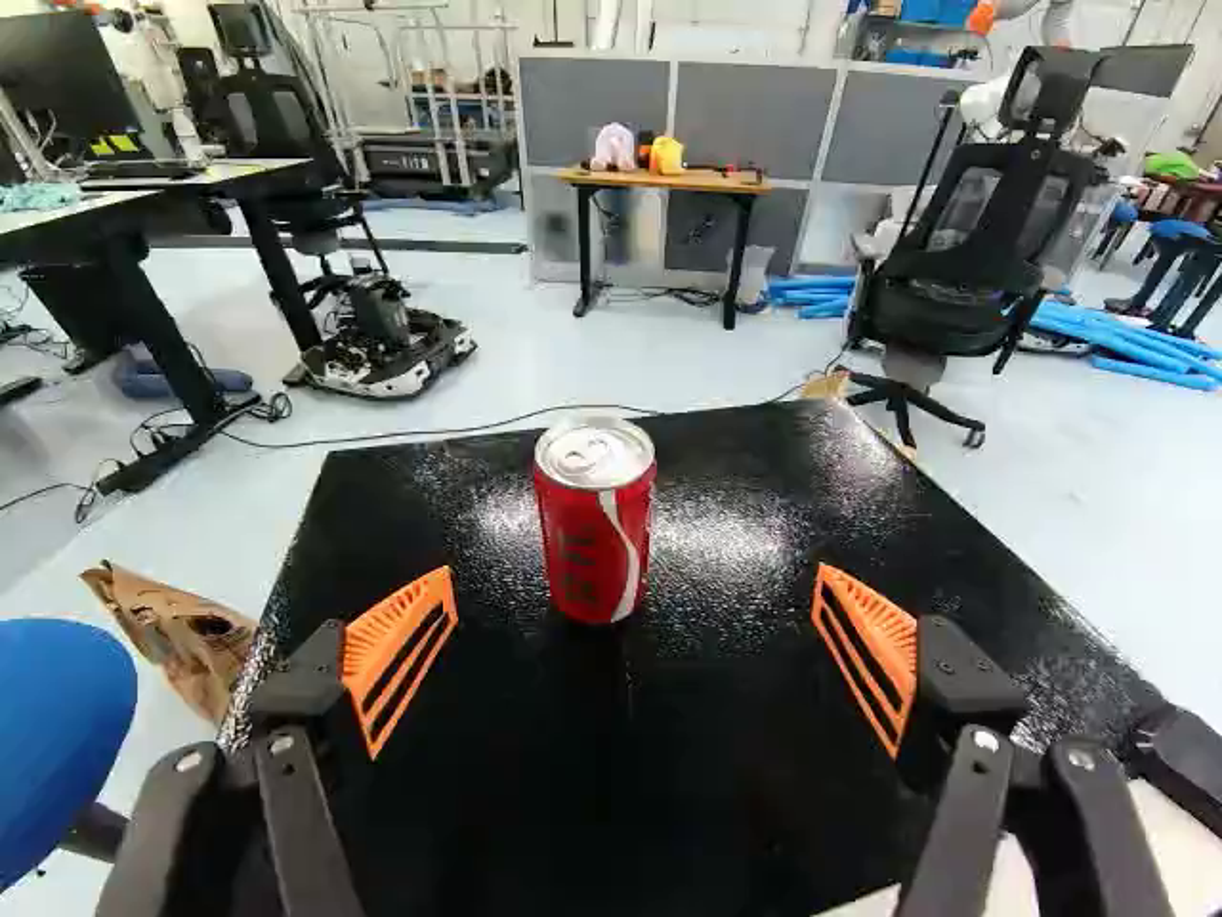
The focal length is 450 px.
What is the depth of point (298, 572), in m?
0.283
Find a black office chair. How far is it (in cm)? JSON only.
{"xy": [982, 247], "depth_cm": 132.9}
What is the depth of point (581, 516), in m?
0.206
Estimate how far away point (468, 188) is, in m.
4.466
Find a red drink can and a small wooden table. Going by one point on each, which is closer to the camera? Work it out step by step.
Red drink can: at (596, 518), depth ≈ 20.6 cm
Small wooden table: at (657, 182), depth ≈ 211.0 cm
Compare the depths: 20.6 < 211.0
Closer to the camera: red drink can
